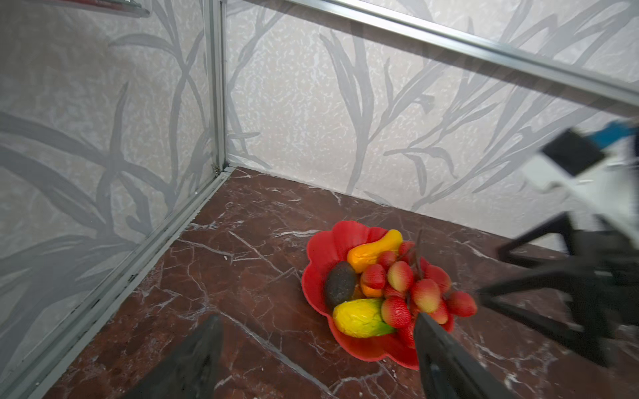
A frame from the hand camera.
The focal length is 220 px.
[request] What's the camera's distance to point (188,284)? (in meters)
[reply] Around 0.354 m.
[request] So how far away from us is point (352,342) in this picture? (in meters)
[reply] Around 0.305 m.
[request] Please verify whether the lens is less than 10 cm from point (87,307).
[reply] No.
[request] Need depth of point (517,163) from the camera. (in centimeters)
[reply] Around 58.6 cm.
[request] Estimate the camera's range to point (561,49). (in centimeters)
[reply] Around 45.0 cm.
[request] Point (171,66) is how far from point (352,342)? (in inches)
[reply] Around 21.3 in.
